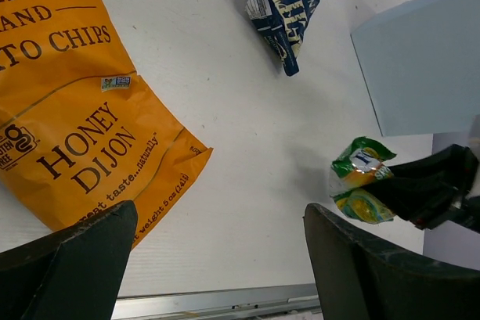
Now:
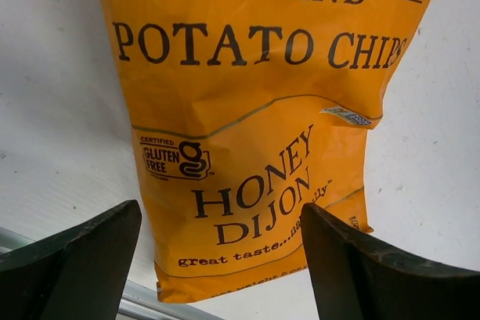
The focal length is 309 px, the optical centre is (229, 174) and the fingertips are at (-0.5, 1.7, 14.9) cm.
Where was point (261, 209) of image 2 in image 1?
[95, 153]
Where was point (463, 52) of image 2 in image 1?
[171, 24]
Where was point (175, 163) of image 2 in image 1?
[11, 148]
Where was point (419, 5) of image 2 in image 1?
[95, 9]
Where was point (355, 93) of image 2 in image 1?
[97, 62]
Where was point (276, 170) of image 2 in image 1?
[90, 129]
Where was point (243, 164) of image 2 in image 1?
[57, 128]
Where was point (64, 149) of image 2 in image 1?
out of view
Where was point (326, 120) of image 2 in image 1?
[115, 97]
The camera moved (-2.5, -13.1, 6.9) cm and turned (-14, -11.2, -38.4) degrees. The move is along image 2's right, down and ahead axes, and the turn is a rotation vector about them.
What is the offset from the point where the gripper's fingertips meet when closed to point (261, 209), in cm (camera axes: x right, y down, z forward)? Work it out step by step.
Match in image 1: (95, 153)
Lens distortion: small
Without the rotation = (95, 153) rotated by (14, 11.2, 38.4) degrees = (217, 20)
Disparity in y = 20 - 209 = -189 px
Pixels from centre = 20 - 174 = -154 px
Depth = (focal length · move down - pixels from centre · move ahead) / disparity = (309 · (-13.1) - (-154) · 6.9) / (-189) = (-4047.9 - (-1062.6)) / (-189) = -2985.3 / (-189) = 15.8 cm
Right of the camera = (x - centre x) · depth / focal length = (261 - 229) · 15.8 / 309 = 1.6 cm
Down from the camera = (y - centre y) · depth / focal length = (209 - 174) · 15.8 / 309 = 1.8 cm
Offset = (right, down, depth) - fingertips = (1.6, 1.8, 15.8) - (-0.5, 1.7, 14.9) = (2.1, 0.1, 0.9) cm
Would the fingertips close on that exact spot? maybe
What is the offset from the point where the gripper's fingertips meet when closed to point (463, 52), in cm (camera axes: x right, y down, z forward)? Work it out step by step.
Match in image 1: (171, 24)
Lens distortion: small
Without the rotation = (171, 24) rotated by (14, 11.2, 38.4) degrees = (376, -66)
Disparity in y = -66 - 52 = -118 px
Pixels from centre = -66 - 174 = -240 px
Depth = (focal length · move down - pixels from centre · move ahead) / disparity = (309 · (-13.1) - (-240) · 6.9) / (-118) = (-4047.9 - (-1656)) / (-118) = -2391.9 / (-118) = 20.3 cm
Right of the camera ≈ 15.6 cm
Down from the camera ≈ -8.1 cm
Offset = (right, down, depth) - fingertips = (15.6, -8.1, 20.3) - (-0.5, 1.7, 14.9) = (16.1, -9.8, 5.4) cm
Would the fingertips close on that exact spot? no
